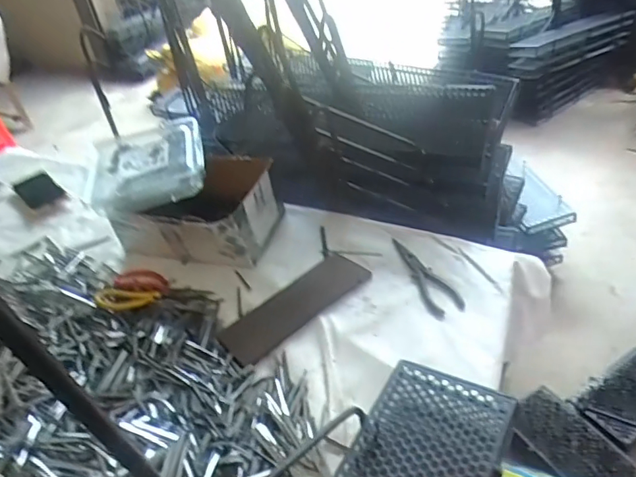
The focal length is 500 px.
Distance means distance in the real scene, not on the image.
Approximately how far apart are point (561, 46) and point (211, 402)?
211.3 centimetres

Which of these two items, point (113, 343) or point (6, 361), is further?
point (113, 343)

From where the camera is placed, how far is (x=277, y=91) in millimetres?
762

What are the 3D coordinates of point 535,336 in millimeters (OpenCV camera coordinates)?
(412, 187, 934)

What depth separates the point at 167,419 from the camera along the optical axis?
0.64 metres

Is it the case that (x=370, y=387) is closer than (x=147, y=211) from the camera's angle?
Yes

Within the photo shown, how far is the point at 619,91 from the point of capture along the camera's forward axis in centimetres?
241.3

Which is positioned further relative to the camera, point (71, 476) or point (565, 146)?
point (565, 146)

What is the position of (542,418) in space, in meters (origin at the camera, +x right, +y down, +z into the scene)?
(0.492, 0.393, 1.079)

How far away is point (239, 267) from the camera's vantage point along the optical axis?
89.7cm

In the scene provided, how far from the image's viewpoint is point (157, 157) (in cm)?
92.5

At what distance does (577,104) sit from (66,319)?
91.38 inches

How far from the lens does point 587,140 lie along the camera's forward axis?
2.05 m

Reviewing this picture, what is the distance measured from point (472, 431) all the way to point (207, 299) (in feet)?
1.57

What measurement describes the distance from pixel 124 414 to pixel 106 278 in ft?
1.10

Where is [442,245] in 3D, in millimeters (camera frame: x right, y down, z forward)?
(219, 12, 871)

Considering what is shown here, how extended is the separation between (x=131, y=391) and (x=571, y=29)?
2.27m

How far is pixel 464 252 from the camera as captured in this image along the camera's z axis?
85.4cm

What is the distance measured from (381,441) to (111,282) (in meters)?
0.59

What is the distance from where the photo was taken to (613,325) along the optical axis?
1.36 m

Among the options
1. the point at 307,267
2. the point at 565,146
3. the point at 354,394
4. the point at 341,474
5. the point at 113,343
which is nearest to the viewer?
the point at 341,474

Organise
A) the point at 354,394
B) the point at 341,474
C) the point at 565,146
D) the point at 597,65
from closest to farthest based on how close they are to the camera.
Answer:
the point at 341,474, the point at 354,394, the point at 565,146, the point at 597,65

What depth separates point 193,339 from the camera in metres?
0.79
